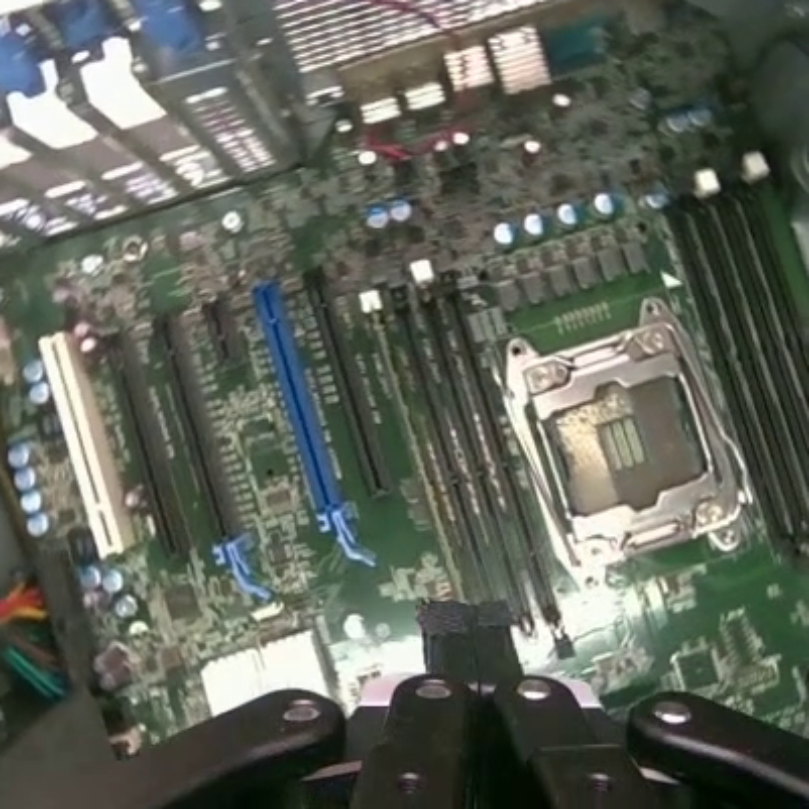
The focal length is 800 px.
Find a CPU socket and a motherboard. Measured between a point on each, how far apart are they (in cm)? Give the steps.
CPU socket: at (628, 446), depth ≈ 30.9 cm
Motherboard: at (495, 354), depth ≈ 31.2 cm
Difference in the image plane ≈ 6.3 cm
Depth difference = 31.2 - 30.9 = 0.3 cm
Straight-line distance = √(difference in the image plane² + depth difference²) = √(6.3² + 0.3²) = 6.3 cm
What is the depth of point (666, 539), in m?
0.305
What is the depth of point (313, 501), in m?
0.306
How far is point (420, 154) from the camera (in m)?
0.317
